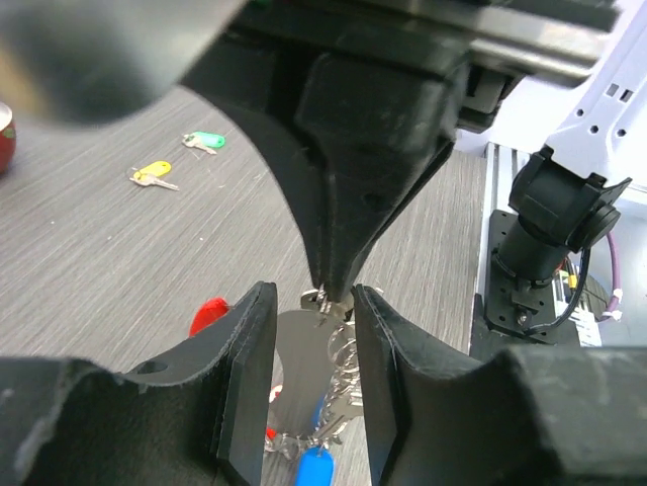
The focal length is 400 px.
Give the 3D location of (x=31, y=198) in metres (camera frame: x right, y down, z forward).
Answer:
(-0.317, -0.050, 0.425)

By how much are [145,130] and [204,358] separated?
557mm

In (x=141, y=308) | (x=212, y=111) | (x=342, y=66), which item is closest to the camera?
(x=342, y=66)

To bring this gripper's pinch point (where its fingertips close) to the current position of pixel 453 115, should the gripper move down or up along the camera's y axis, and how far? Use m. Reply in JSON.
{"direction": "up", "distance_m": 0.045}

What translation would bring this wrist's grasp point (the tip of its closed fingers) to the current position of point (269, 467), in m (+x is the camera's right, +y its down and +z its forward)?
(-0.035, 0.135, 0.122)

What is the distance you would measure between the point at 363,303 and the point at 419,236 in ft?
1.202

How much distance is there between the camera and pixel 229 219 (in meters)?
0.448

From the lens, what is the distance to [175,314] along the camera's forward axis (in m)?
0.348

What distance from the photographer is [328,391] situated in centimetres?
19.4

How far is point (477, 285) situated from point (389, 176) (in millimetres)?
381

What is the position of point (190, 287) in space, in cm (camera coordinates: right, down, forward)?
(-12.6, 3.9, 37.2)

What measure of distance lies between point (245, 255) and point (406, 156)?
36.0cm

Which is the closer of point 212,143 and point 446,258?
point 446,258

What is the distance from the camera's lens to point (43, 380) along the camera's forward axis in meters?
0.033

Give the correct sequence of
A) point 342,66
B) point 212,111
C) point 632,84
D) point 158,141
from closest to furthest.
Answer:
1. point 342,66
2. point 632,84
3. point 158,141
4. point 212,111

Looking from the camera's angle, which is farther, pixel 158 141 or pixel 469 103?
pixel 158 141

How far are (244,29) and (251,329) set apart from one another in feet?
0.217

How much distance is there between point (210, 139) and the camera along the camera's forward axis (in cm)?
55.5

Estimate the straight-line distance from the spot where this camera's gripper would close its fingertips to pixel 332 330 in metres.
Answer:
0.030

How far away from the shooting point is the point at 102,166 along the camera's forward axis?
483 mm

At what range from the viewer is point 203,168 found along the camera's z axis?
509 mm

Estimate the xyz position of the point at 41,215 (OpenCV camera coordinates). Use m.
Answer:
(-0.295, -0.031, 0.410)

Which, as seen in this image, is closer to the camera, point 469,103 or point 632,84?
point 469,103

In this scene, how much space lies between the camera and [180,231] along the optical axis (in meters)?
0.422

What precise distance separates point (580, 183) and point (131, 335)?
1.308 feet

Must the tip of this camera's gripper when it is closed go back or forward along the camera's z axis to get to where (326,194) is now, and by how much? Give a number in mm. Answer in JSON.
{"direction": "back", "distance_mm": 38}

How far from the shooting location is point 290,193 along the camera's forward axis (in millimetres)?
118
